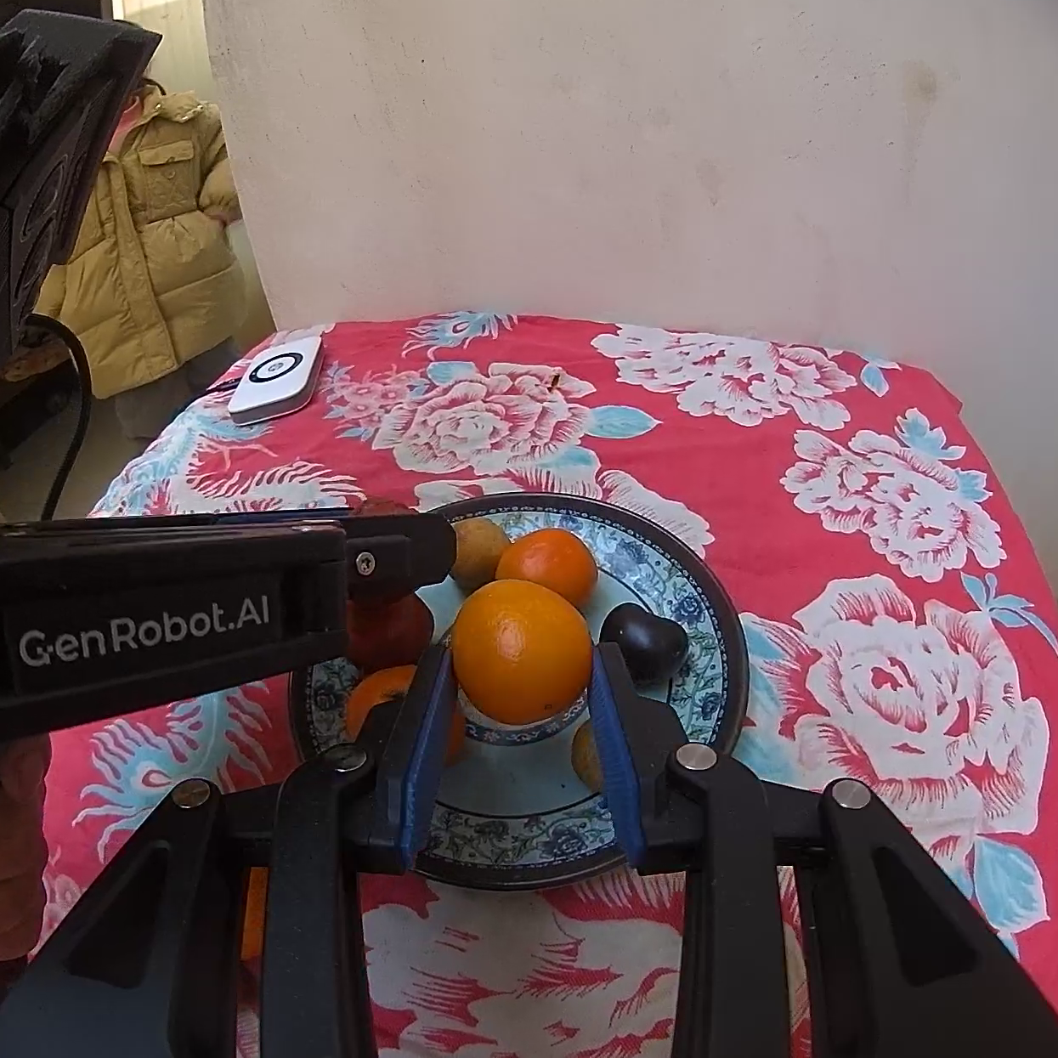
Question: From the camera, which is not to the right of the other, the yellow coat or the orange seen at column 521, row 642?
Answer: the yellow coat

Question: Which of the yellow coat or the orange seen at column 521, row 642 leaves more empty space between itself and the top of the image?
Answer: the orange

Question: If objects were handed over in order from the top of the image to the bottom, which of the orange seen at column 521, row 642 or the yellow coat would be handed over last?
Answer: the orange

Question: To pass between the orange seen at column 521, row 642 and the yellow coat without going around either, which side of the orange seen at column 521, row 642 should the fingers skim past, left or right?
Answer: left

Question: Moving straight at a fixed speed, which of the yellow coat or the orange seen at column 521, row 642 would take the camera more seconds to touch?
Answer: the yellow coat

